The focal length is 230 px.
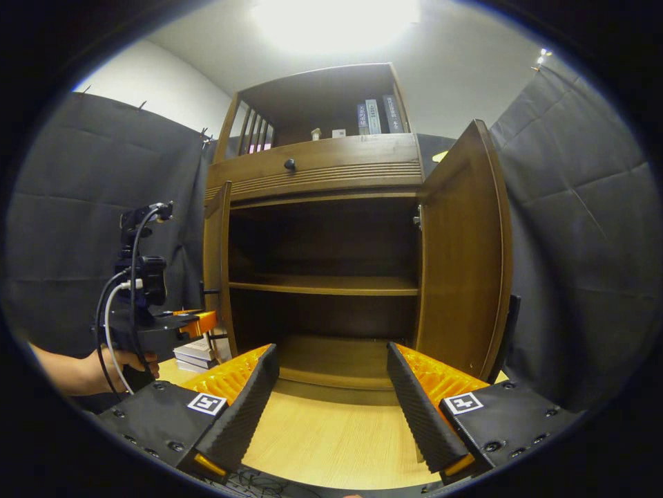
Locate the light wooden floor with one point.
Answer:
(332,443)

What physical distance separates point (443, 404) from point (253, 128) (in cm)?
102.8

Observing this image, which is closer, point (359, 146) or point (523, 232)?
point (359, 146)

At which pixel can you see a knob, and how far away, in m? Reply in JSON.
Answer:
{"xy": [289, 164], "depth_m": 0.470}

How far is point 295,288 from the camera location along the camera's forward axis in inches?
18.86

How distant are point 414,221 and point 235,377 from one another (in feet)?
1.430

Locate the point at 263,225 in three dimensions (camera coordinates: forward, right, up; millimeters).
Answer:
(828, -262, 102)

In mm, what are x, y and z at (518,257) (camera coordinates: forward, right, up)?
(777, 877, -39)

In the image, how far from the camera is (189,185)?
109.5cm

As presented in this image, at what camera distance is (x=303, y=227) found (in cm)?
82.3

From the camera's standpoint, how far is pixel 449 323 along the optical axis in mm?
246

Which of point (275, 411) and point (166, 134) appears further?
point (166, 134)

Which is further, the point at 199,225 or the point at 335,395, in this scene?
the point at 199,225

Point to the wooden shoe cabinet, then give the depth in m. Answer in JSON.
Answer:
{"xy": [318, 169], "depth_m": 0.471}

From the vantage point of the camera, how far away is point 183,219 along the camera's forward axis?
1045 mm

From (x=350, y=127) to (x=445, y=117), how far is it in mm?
1056

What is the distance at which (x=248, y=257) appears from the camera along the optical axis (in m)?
0.734

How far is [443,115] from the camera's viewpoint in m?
1.270

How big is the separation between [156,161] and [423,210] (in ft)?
4.346

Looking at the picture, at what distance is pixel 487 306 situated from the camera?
0.497 feet
